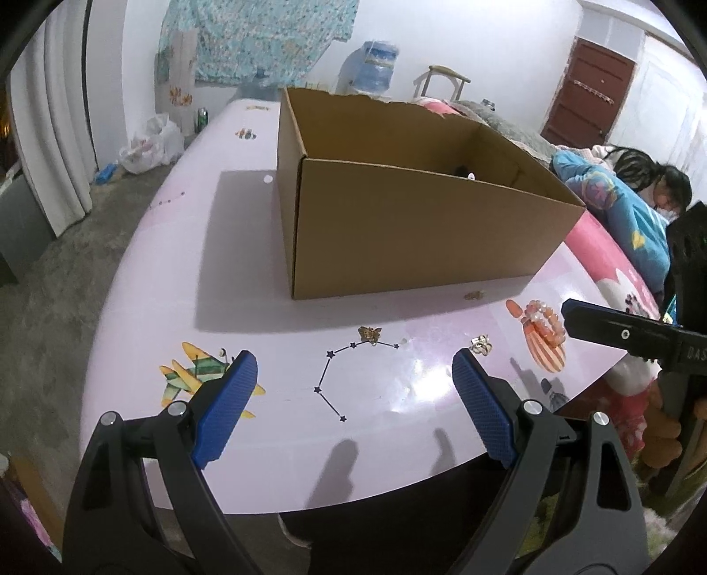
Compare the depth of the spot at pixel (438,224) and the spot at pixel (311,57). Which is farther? the spot at pixel (311,57)
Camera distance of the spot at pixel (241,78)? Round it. 136cm
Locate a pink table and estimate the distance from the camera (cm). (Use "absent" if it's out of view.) (186,274), 19cm
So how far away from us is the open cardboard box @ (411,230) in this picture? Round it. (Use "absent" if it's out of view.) 17cm
